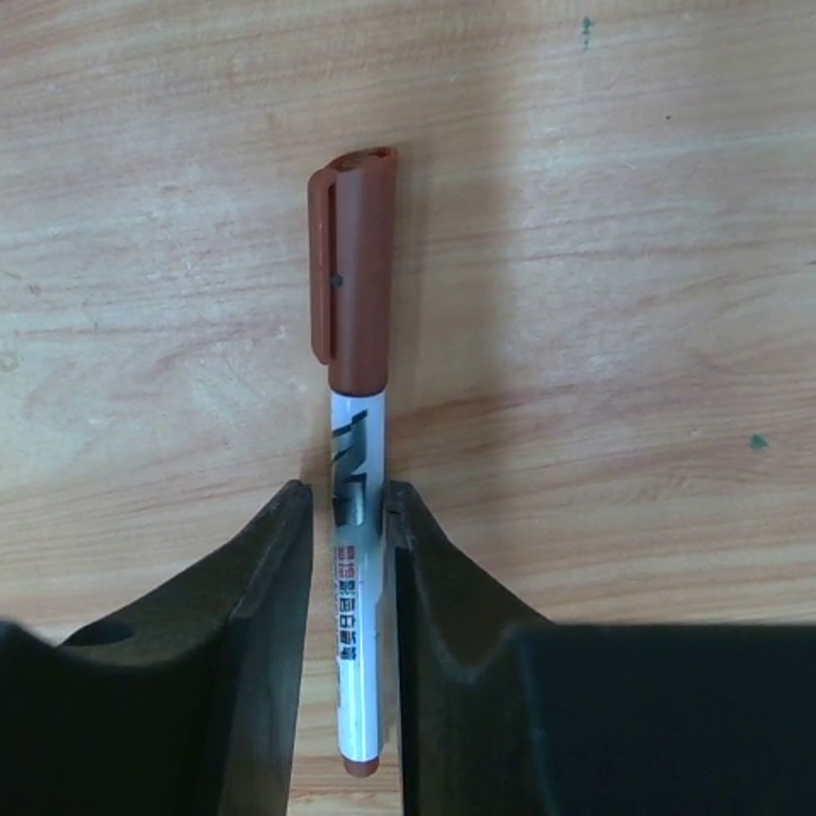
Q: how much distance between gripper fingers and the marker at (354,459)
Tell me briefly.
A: approx 0.6in
